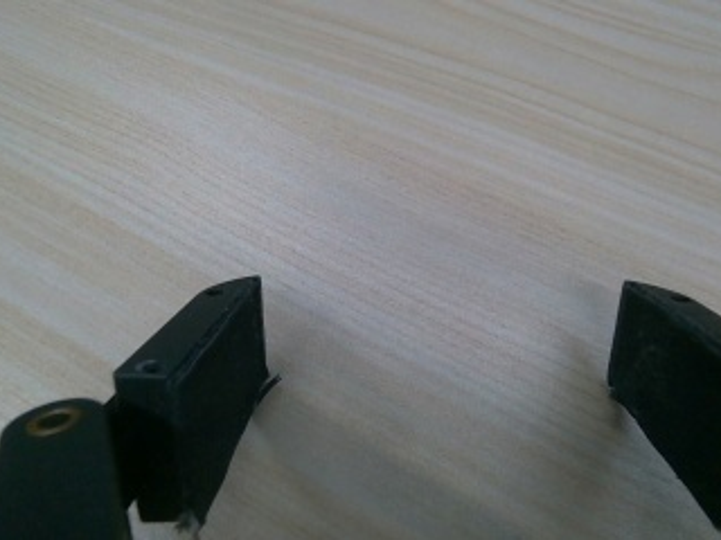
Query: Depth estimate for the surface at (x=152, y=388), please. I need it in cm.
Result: It's 6.1 cm away.
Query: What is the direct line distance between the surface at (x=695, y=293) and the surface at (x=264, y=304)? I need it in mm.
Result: Estimated: 100 mm.
